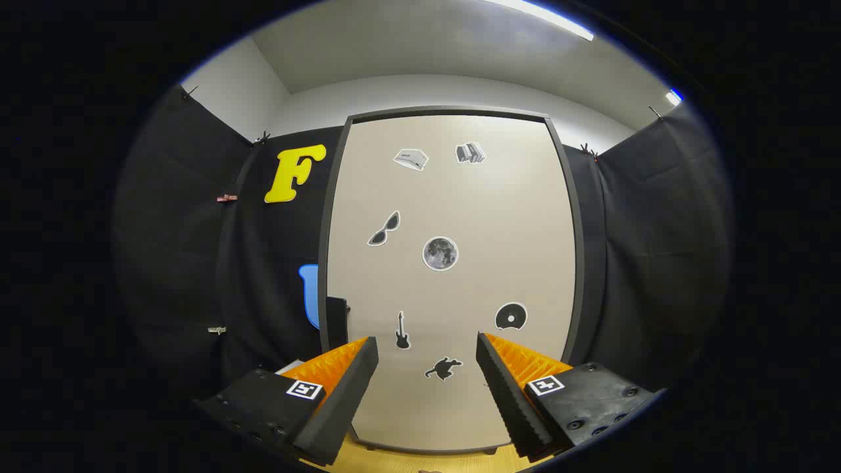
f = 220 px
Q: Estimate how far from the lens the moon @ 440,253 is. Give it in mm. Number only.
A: 263
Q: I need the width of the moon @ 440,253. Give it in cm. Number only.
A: 4.4
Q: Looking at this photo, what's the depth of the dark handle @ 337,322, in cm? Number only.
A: 26.1
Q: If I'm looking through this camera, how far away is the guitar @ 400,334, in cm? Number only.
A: 25.3
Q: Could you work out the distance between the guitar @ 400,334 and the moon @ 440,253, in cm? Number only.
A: 13.0
